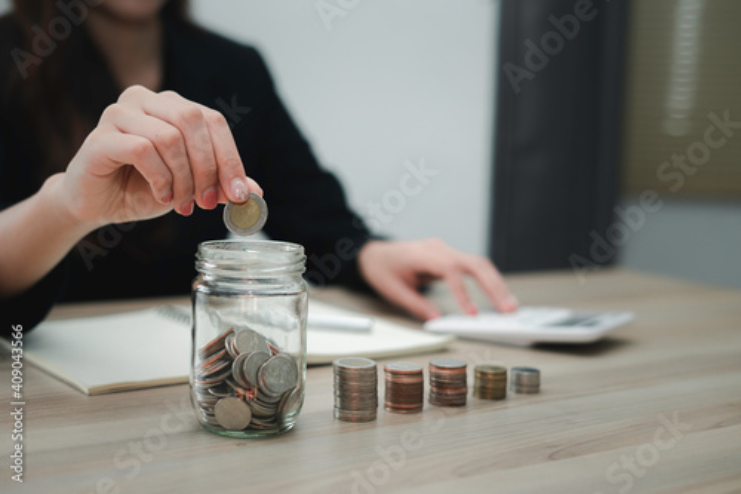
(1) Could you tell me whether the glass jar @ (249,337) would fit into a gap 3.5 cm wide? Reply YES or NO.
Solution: NO
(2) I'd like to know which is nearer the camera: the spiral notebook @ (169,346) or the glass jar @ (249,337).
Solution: glass jar
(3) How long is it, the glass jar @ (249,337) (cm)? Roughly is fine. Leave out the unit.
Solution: 11
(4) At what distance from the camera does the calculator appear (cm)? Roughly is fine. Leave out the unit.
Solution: 94
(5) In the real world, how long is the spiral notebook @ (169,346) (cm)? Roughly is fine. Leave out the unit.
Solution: 32
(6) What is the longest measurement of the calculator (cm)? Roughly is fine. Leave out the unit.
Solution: 16
